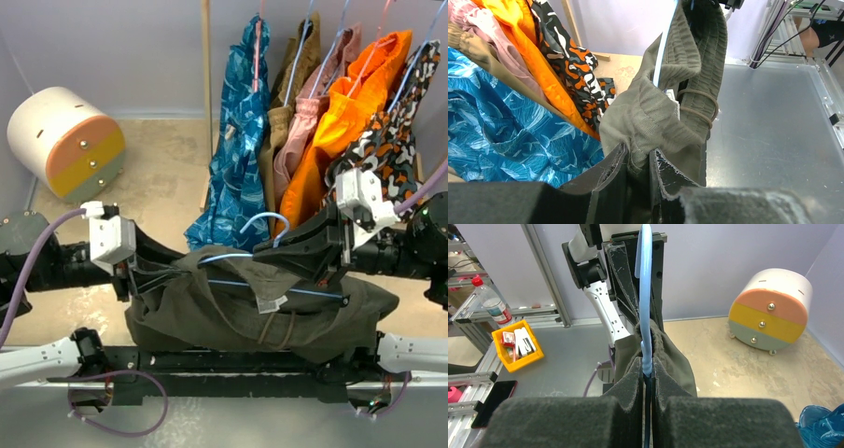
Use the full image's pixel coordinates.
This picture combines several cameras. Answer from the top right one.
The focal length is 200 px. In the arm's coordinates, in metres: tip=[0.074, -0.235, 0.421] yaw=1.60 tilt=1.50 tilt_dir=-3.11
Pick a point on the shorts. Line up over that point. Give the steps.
Shorts: at (658, 112)
Where the gripper would land: (638, 148)
Gap right in the image ≈ 0.014 m
Gap up in the image ≈ 0.013 m
Image right, in the arm's axes = (cos(yaw), sin(yaw)) = (cos(1.60), sin(1.60)) = (-0.029, 1.000)
Image up, in the arm's axes = (-sin(yaw), cos(yaw)) = (-1.000, -0.029)
Move = gap right · image right + gap up · image up = 0.014 · (-0.029, 1.000) + 0.013 · (-1.000, -0.029) = (-0.013, 0.014) m
New position = tip + move = (0.074, -0.235) + (-0.013, 0.014) = (0.061, -0.221) m
Distance to move = √((-0.013)² + 0.014²) = 0.019 m
Lined up already (within 0.02 m)? 0.019 < 0.02, so yes
